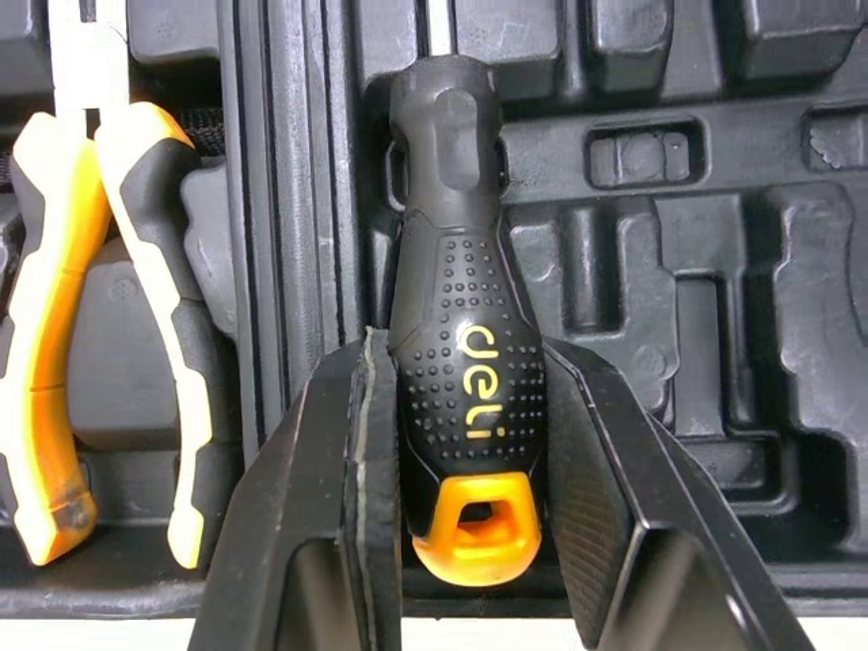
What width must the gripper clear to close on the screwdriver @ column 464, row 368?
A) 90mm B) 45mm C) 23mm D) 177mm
C
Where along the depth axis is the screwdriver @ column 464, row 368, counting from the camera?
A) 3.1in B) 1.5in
A
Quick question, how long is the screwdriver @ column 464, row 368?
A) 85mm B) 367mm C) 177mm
A
